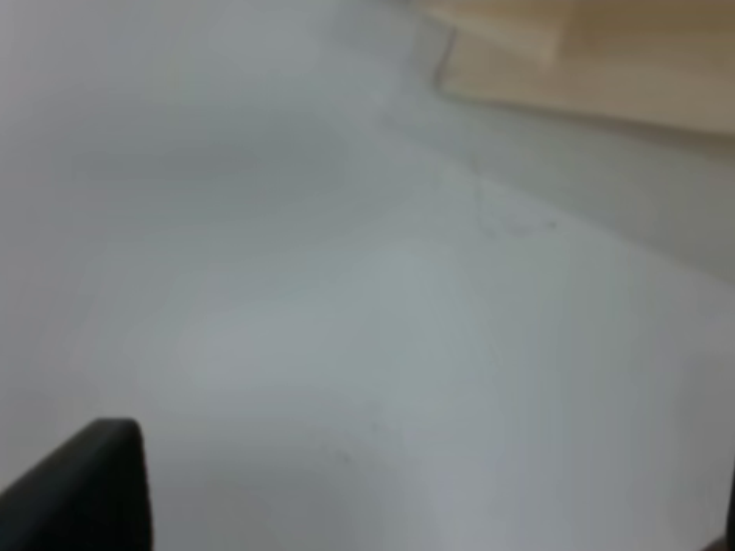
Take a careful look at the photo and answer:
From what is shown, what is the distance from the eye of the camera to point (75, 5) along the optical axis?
0.424 m

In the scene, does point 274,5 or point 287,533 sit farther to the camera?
point 274,5

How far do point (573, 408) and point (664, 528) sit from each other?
5.0 cm

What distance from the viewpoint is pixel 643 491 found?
33.0 centimetres

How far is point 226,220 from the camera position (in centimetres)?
38.1

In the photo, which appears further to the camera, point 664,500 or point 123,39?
point 123,39

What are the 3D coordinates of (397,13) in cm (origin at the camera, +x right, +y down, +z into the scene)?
(1.3, -11.5, 41.1)

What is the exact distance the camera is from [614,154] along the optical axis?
1.243ft

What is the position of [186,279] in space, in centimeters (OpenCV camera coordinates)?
(-7.0, 0.1, 37.2)

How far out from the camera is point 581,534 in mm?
326

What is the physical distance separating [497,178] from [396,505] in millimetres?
135

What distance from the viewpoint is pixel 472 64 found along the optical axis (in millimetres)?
397

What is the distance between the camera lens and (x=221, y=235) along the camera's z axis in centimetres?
37.8

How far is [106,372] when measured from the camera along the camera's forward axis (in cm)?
36.0

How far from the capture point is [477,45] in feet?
1.316

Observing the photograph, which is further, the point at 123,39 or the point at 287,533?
the point at 123,39

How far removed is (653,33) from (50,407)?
27.2cm

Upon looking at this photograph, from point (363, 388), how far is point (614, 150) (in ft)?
0.462

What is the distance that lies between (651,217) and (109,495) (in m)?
0.298

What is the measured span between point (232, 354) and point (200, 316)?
0.020 metres

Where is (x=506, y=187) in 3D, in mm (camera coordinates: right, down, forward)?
(56, -35, 377)
